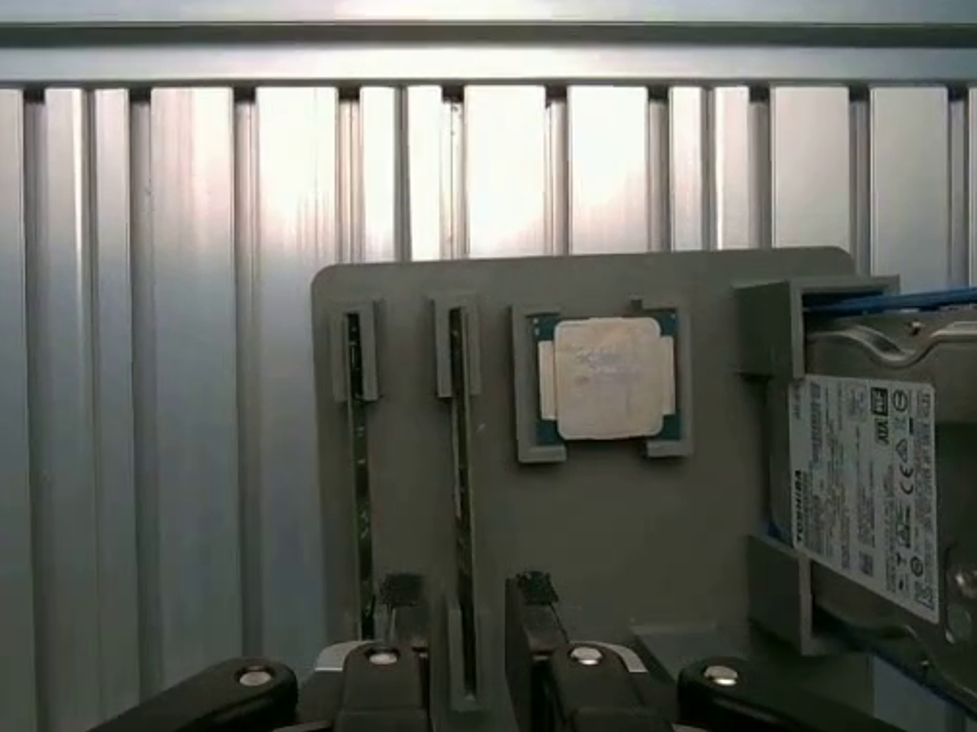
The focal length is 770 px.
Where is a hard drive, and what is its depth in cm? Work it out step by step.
Position in the image: (863, 492)
Opposite edges: (908, 310), (908, 670)
Span in pixels = 670 - 310 = 360 px
True span: about 9.9 cm
Depth = focal length * true span / span in pixels = 770 * 9.9 / 360 = 21.2 cm
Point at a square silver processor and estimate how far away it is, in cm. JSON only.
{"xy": [610, 380], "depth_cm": 27.2}
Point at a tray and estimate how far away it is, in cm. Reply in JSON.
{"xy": [620, 543], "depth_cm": 28.6}
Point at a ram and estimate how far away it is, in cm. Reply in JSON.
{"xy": [463, 463], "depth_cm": 26.7}
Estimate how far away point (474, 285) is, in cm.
28.4
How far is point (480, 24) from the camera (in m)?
0.289
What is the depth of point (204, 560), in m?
0.289
